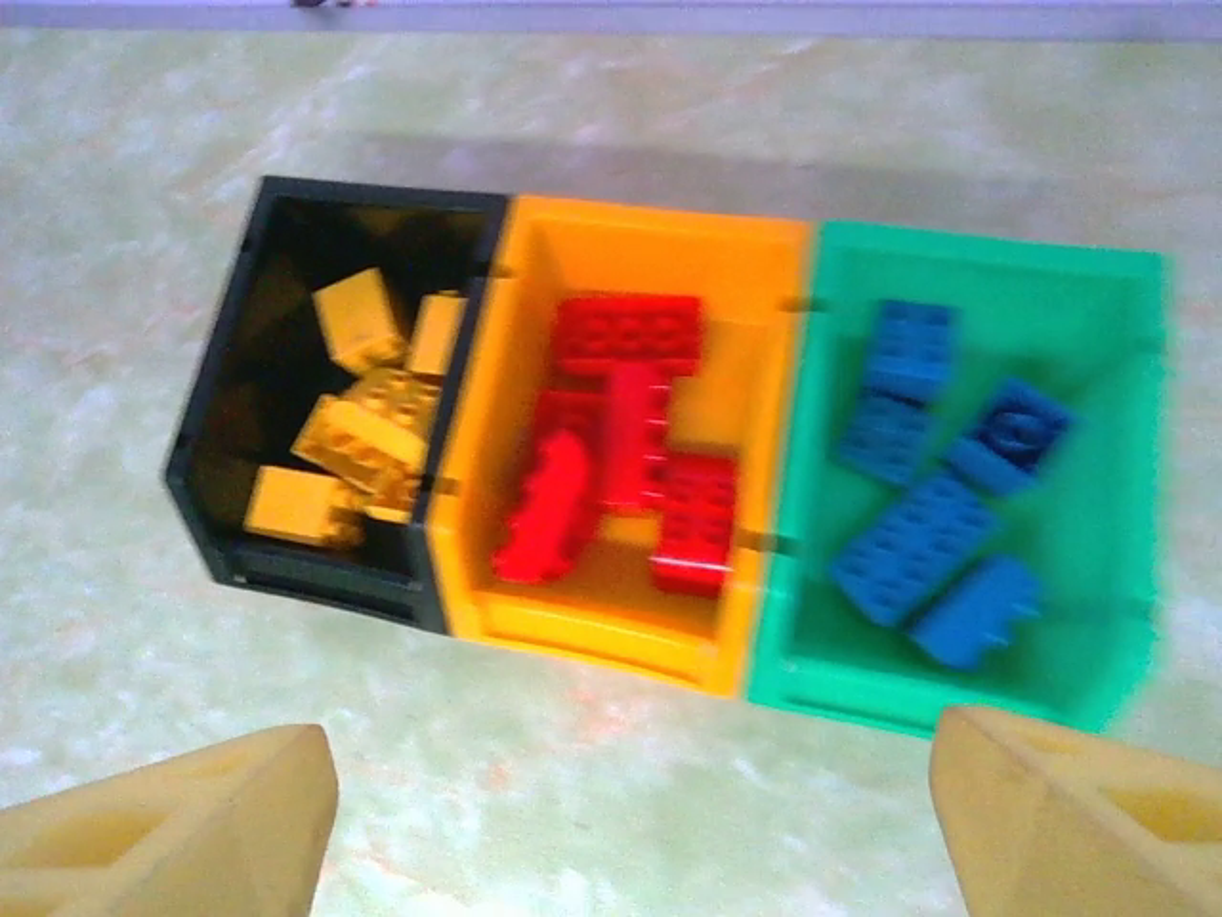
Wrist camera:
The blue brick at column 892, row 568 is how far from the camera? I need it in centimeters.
29.6 centimeters or so.
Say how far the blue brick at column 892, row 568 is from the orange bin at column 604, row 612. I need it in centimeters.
My estimate is 11.6 centimeters.
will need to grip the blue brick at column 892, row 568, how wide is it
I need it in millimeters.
Somewhere near 35 millimeters.
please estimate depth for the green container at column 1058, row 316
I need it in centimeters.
It's roughly 28.2 centimeters from the lens.
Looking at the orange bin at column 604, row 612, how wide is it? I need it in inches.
Looks like 4.8 inches.
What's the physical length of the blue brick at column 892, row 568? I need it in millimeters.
Probably 65 millimeters.
